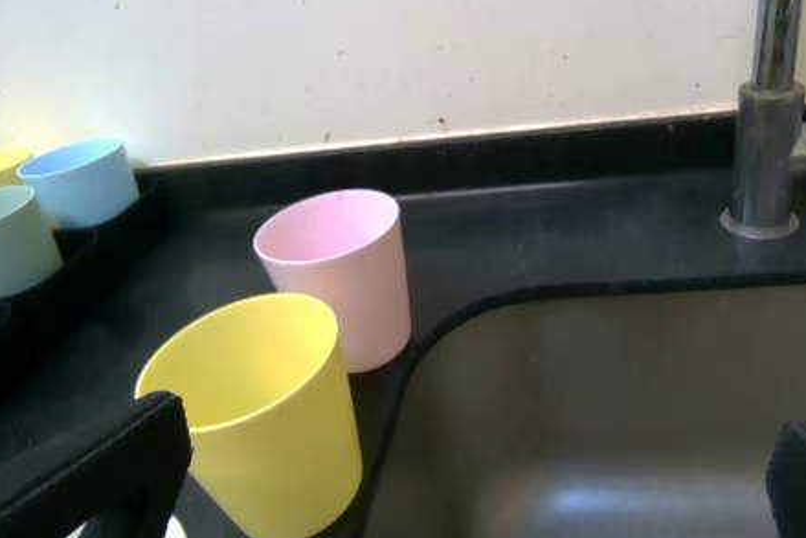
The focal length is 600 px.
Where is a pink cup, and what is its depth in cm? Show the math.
Position in the image: (311, 234)
Edge pixels: (278, 289), (404, 275)
Span in the image = √((404 - 278)² + (289 - 275)²) = 127 px
Physical span ≈ 6.6 cm
Depth = focal length · physical span / span in the image = 600 · 6.6 / 127 = 31.2 cm
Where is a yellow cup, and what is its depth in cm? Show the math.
Position in the image: (250, 366)
Edge pixels: (206, 314), (344, 509)
Span in the image = √((344 - 206)² + (509 - 314)²) = 239 px
Physical span ≈ 10.2 cm
Depth = focal length · physical span / span in the image = 600 · 10.2 / 239 = 25.6 cm
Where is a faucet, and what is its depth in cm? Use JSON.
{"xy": [784, 147], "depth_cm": 37.1}
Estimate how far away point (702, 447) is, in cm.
42.7
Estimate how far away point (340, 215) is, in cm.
34.5
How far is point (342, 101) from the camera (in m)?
0.495
